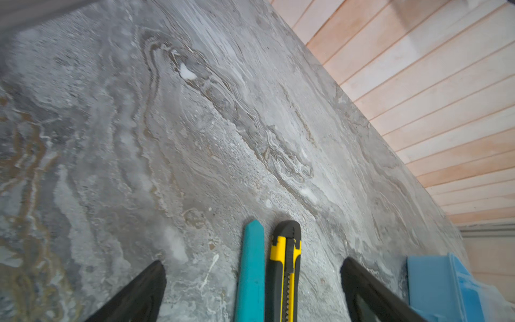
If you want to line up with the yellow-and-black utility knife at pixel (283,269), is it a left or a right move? Hmm, right.
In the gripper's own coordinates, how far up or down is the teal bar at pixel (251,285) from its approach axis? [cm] In the tool frame, the vertical correction needed to align with the teal bar at pixel (251,285) is 8.9 cm down.
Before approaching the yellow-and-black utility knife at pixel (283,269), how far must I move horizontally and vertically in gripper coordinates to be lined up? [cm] It's 3.5 cm to the right and 9.3 cm down in the gripper's frame.
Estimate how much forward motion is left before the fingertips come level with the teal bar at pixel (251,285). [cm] 4.7 cm in the pointing direction.
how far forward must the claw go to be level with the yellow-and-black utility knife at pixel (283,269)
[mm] I'd say 66 mm.
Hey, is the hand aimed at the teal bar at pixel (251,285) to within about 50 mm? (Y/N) N.
